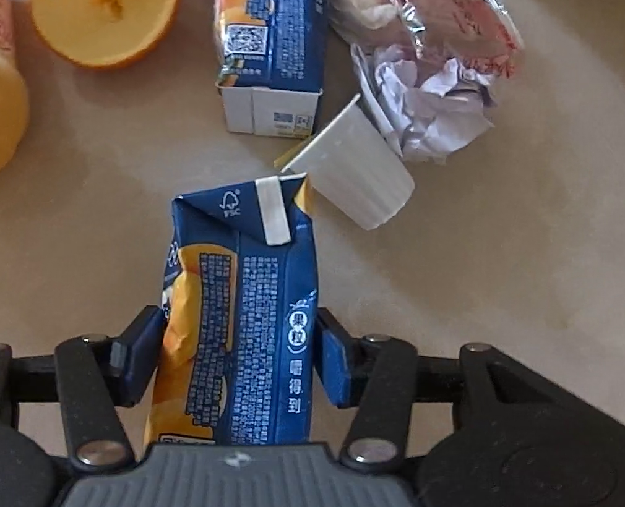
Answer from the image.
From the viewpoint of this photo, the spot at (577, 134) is 23.8 cm away.
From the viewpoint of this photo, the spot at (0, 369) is 7.5 cm away.
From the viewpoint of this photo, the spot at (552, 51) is 24.4 cm away.
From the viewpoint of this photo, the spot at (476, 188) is 22.4 cm away.
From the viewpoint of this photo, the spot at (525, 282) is 22.0 cm away.
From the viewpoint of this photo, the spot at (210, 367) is 12.1 cm away.
